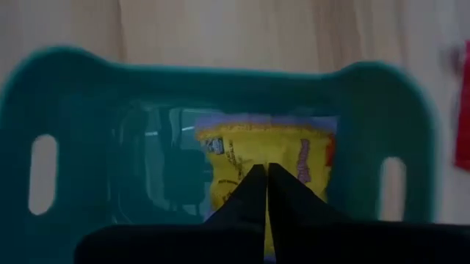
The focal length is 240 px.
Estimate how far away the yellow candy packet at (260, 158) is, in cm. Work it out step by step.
Physical span: about 6.9 cm
Endpoints: (211, 163), (332, 153)
Span in pixels = sqrt((332 - 211)^2 + (163 - 153)^2) = 121 px
Depth = focal length * physical span / span in pixels = 240 * 6.9 / 121 = 13.7 cm
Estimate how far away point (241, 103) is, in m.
0.137
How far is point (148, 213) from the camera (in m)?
0.140
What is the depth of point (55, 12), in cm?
14.8
